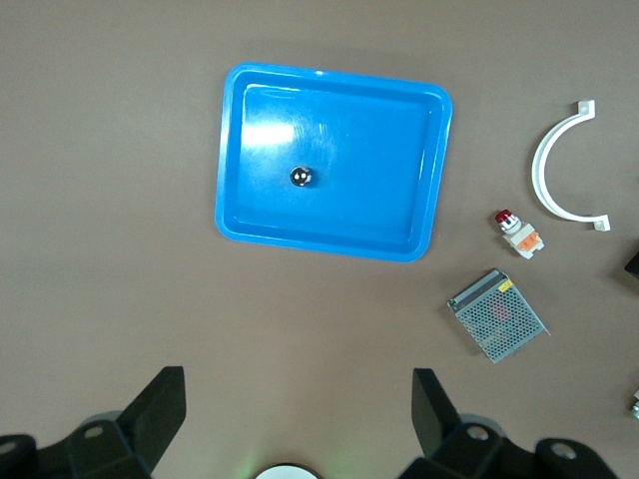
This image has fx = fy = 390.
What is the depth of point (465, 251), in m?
0.623
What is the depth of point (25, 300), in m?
0.665
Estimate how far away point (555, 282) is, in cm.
62.6
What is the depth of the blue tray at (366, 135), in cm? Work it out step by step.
True size ≈ 33.1 cm
Edge pixels: (221, 148), (440, 176)
Size in pixels = √((440 - 221)² + (176 - 148)²) = 221 px
Distance = focal length × true size / size in pixels = 390 × 33.1 / 221 = 58.4 cm
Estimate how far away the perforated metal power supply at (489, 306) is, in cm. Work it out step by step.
True size ≈ 12.0 cm
Edge pixels: (473, 284), (519, 347)
Size in pixels = √((519 - 473)² + (347 - 284)²) = 78 px
Distance = focal length × true size / size in pixels = 390 × 12.0 / 78 = 60.0 cm
